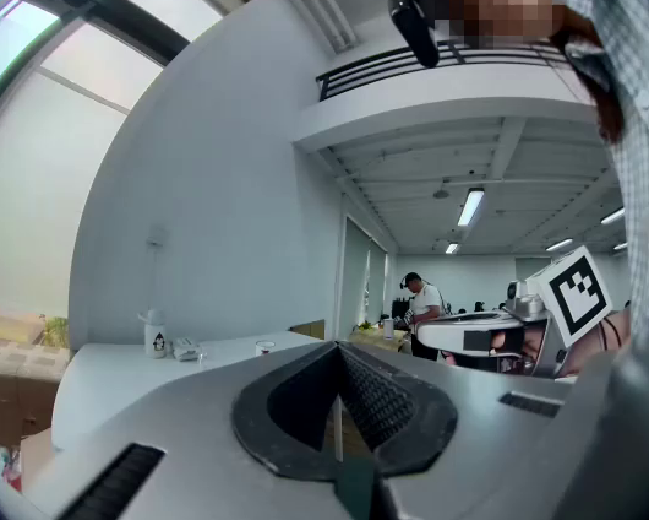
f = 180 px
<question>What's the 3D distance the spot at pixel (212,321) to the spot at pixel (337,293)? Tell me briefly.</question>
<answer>Roughly 152.6 cm.</answer>
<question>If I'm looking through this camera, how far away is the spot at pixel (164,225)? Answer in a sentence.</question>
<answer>That's 75.0 cm.</answer>
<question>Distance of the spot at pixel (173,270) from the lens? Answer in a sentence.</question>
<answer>The spot at pixel (173,270) sits about 79.6 cm away.</answer>
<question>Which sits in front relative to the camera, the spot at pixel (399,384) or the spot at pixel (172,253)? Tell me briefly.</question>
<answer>The spot at pixel (399,384), I think.</answer>
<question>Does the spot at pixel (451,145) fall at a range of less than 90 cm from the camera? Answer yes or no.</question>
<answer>no</answer>
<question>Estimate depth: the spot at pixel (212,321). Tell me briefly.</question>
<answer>Looks like 97.1 cm.</answer>
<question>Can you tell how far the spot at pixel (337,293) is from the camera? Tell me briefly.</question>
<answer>Around 225.9 cm.</answer>
